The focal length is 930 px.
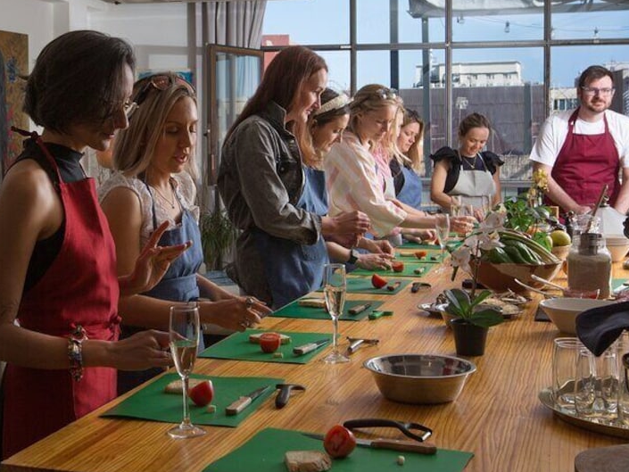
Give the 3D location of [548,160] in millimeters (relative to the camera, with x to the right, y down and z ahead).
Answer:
(1650, -535, 6558)

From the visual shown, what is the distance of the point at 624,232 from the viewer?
231 centimetres

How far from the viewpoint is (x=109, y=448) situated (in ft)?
4.98

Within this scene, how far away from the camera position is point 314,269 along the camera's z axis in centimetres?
364

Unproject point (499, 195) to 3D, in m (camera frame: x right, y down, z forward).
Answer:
(1.47, -0.32, 7.40)

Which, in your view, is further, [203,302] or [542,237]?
[542,237]

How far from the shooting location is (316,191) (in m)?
3.93

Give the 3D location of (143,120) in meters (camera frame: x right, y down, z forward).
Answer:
(-0.48, -0.33, 2.62)

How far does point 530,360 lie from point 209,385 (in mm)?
788

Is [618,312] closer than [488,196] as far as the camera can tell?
Yes

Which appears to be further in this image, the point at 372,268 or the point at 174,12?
the point at 174,12

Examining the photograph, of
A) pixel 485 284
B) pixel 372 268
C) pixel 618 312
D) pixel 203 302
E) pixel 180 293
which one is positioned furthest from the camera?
pixel 372 268

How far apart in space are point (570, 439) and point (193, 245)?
1.41 m

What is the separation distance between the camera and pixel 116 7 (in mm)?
9241

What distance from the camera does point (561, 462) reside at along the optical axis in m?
1.44

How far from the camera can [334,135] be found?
160 inches

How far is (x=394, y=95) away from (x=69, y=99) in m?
2.98

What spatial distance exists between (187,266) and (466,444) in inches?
52.4

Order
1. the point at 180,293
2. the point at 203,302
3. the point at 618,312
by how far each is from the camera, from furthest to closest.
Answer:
the point at 180,293
the point at 203,302
the point at 618,312

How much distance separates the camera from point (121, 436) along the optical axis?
5.18 ft

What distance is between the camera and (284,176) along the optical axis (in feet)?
11.6

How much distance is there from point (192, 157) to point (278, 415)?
4.29 feet

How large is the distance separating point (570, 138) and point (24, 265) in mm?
5327
